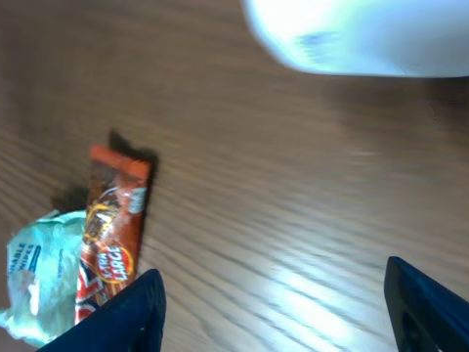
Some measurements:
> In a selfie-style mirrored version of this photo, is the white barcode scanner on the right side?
no
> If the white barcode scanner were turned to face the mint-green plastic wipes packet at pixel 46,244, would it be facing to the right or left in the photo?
left
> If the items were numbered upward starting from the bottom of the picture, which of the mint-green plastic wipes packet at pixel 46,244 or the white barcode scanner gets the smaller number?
the mint-green plastic wipes packet
